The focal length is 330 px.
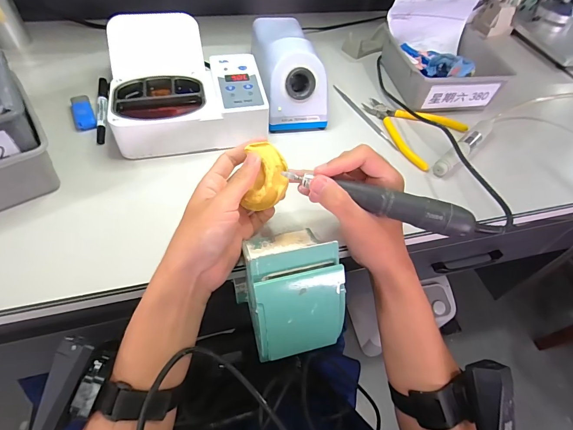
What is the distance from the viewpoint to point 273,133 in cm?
46.2

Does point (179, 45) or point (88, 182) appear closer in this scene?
point (88, 182)

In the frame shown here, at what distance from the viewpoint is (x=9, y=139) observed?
0.31m

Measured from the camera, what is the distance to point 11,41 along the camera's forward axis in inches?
21.07

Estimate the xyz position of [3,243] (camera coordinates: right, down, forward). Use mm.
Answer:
(-293, 29, 342)

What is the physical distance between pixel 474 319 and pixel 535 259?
578 mm

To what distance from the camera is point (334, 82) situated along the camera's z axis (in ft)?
1.80

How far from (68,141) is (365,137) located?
39.7 cm

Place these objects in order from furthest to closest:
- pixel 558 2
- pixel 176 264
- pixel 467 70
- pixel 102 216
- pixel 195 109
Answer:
1. pixel 558 2
2. pixel 467 70
3. pixel 195 109
4. pixel 102 216
5. pixel 176 264

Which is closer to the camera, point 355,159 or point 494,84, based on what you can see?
point 355,159

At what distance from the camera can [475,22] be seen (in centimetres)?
74.4

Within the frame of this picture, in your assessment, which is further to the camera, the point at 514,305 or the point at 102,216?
the point at 514,305

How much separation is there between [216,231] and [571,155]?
0.53 m

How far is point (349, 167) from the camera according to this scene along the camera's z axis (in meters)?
0.29

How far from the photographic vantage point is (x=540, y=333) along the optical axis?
119.4 cm

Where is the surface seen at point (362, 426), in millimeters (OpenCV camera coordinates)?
(98, 273, 427)

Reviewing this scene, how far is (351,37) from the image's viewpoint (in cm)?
60.2

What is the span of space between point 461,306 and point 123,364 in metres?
1.27

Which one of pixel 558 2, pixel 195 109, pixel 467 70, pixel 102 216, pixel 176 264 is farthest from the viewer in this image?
pixel 558 2

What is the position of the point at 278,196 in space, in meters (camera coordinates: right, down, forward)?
(-0.008, -0.017, 0.310)

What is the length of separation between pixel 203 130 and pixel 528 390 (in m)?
1.38

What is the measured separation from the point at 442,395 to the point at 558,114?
682 millimetres

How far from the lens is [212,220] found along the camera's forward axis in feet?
0.91
